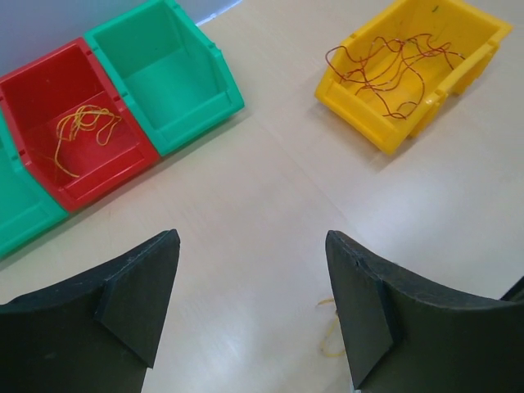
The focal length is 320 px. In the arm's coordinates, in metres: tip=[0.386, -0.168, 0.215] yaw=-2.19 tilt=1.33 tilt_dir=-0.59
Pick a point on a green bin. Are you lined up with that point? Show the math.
Green bin: pixel (196, 90)
Spot straight below the gripper: (281, 299)
Offset right in the picture ≈ -0.108 m
Offset up in the picture ≈ 0.278 m
Picture right, in the arm's axes = (cos(yaw), sin(yaw)) = (cos(-2.19), sin(-2.19)) = (-0.580, -0.814)
Picture up, in the arm's axes = (-sin(yaw), cos(yaw)) = (0.814, -0.580)
Move = offset right × picture right + offset up × picture up = -0.108 × (-0.580, -0.814) + 0.278 × (0.814, -0.580) = (0.289, -0.073) m
Target = tip + move = (0.386, -0.168) + (0.289, -0.073) = (0.675, -0.241) m
Distance to move = √(0.289² + (-0.073)²) = 0.298 m
Lined up (within 0.02 m)? 0.298 ≥ 0.02, so no
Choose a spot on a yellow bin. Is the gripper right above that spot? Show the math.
Yellow bin: pixel (360, 123)
Spot straight below the gripper: (281, 299)
Offset right in the picture ≈ 0.098 m
Offset up in the picture ≈ 0.185 m
Picture right, in the arm's axes = (cos(yaw), sin(yaw)) = (cos(-2.19), sin(-2.19)) = (-0.580, -0.814)
Picture up, in the arm's axes = (-sin(yaw), cos(yaw)) = (0.814, -0.580)
Move = offset right × picture right + offset up × picture up = 0.098 × (-0.580, -0.814) + 0.185 × (0.814, -0.580) = (0.094, -0.187) m
Target = tip + move = (0.386, -0.168) + (0.094, -0.187) = (0.480, -0.355) m
Distance to move = √(0.094² + (-0.187)²) = 0.209 m
Lined up (within 0.02 m)? 0.209 ≥ 0.02, so no
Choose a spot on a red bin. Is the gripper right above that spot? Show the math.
Red bin: pixel (41, 82)
Spot straight below the gripper: (281, 299)
Offset right in the picture ≈ -0.288 m
Offset up in the picture ≈ 0.256 m
Picture right, in the arm's axes = (cos(yaw), sin(yaw)) = (cos(-2.19), sin(-2.19)) = (-0.580, -0.814)
Picture up, in the arm's axes = (-sin(yaw), cos(yaw)) = (0.814, -0.580)
Move = offset right × picture right + offset up × picture up = -0.288 × (-0.580, -0.814) + 0.256 × (0.814, -0.580) = (0.375, 0.086) m
Target = tip + move = (0.386, -0.168) + (0.375, 0.086) = (0.761, -0.082) m
Distance to move = √(0.375² + 0.086²) = 0.385 m
Lined up (within 0.02 m)? 0.385 ≥ 0.02, so no
